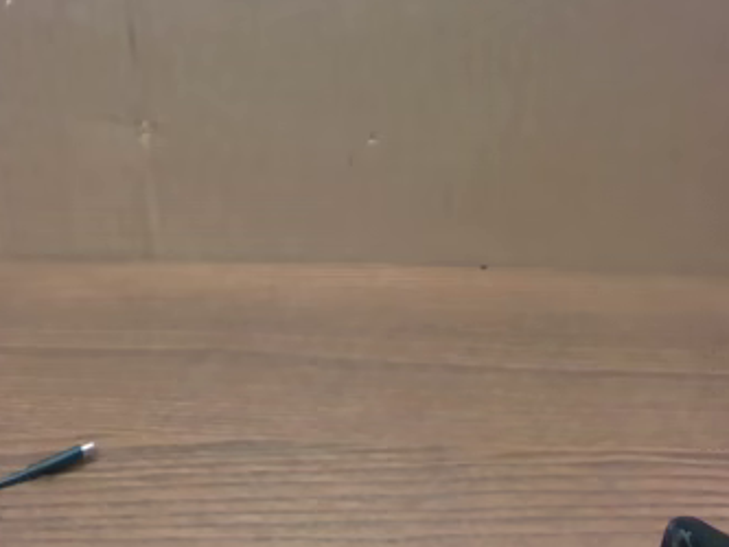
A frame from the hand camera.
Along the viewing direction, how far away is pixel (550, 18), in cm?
55.2
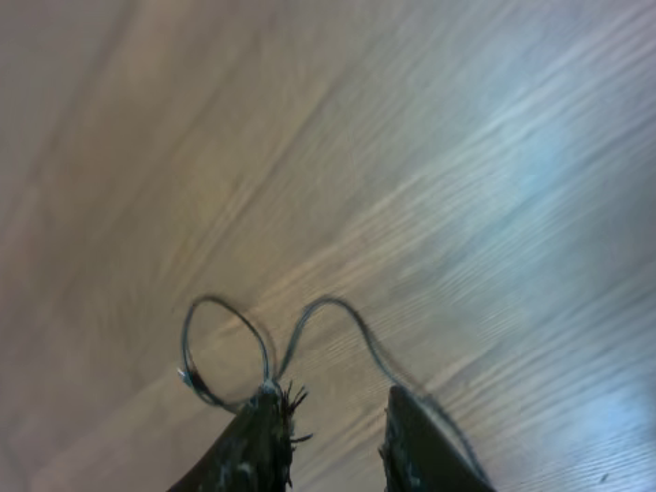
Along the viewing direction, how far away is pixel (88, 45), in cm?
55.3
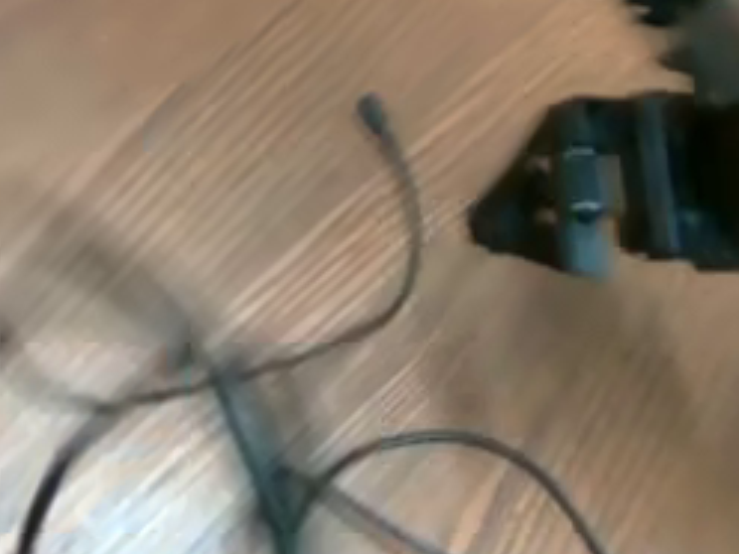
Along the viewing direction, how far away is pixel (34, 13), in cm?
57.8
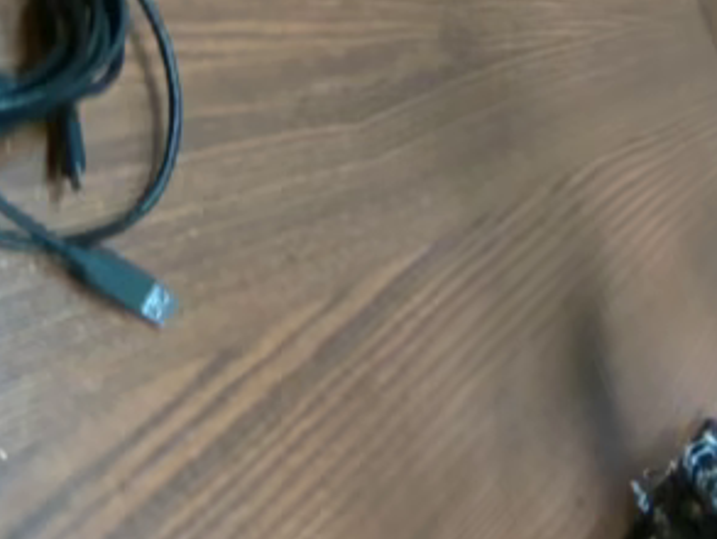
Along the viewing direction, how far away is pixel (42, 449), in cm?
24.8
